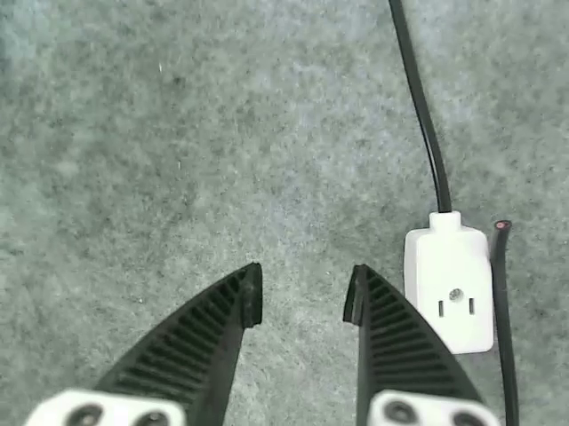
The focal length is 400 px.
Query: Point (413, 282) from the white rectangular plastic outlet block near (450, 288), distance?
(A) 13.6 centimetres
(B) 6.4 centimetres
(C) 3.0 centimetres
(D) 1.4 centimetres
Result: D
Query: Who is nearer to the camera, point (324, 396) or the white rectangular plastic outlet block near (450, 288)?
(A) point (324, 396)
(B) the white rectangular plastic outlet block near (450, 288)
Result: B
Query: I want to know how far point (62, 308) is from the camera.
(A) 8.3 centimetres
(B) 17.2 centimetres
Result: B
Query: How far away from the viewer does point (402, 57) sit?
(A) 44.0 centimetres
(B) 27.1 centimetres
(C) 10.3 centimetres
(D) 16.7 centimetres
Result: D
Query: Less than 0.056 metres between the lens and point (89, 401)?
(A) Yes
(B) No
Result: B
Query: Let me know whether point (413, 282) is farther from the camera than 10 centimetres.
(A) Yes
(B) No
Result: A
